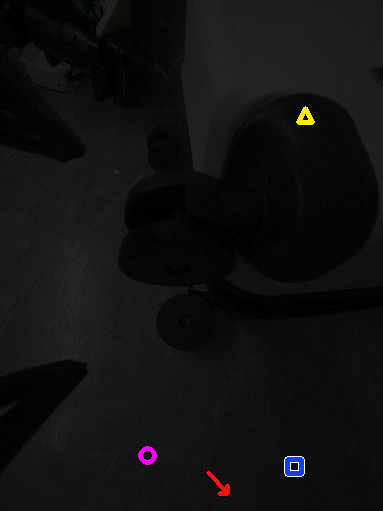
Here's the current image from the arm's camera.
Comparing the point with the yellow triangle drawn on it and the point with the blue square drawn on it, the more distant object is the point with the blue square drawn on it.
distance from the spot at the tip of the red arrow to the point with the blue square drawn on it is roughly 6.6 centimeters
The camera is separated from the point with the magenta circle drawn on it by 20.7 centimeters.
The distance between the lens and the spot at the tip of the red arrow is 19.5 centimeters.
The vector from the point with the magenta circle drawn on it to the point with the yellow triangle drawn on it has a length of 29.3 centimeters.
